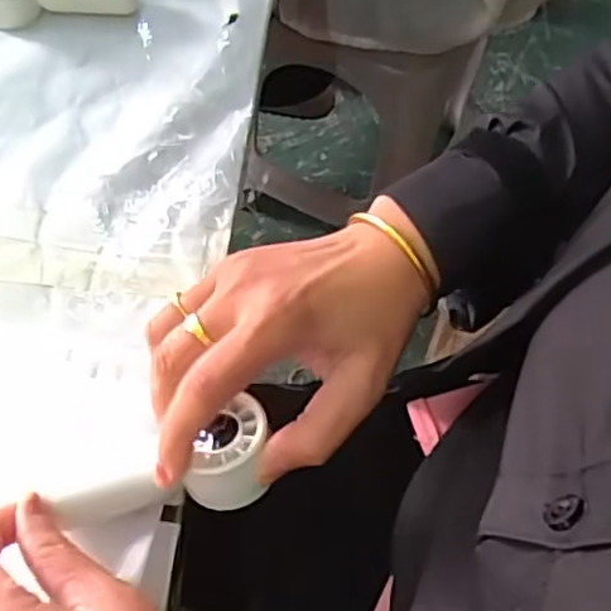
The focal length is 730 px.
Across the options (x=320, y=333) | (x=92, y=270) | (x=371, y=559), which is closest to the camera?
(x=320, y=333)

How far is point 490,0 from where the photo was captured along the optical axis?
0.733 meters

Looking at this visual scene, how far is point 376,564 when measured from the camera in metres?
0.570

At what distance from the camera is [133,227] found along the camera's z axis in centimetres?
42.8

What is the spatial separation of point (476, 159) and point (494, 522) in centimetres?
19.7

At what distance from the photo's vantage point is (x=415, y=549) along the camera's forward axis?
1.177 feet

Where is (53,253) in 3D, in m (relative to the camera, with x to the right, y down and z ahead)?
(-0.147, -0.031, 0.416)

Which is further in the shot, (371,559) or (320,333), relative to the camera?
(371,559)

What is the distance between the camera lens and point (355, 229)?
36.6 cm

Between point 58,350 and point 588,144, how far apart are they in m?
0.292

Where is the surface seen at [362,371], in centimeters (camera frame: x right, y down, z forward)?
(2.5, 2.8, 32.6)

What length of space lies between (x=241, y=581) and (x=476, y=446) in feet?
0.857

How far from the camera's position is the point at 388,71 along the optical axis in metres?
0.932

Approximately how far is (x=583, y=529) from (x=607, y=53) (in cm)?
26.7

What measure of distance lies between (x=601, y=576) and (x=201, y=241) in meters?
0.293

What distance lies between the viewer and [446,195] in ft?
1.179

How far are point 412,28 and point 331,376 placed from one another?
1.914 ft

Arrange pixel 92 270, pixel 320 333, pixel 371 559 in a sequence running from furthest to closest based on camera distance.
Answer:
1. pixel 371 559
2. pixel 92 270
3. pixel 320 333

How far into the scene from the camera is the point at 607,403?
203 millimetres

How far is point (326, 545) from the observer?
570 mm

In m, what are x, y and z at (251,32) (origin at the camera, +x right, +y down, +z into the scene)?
(-0.038, -0.191, 0.499)
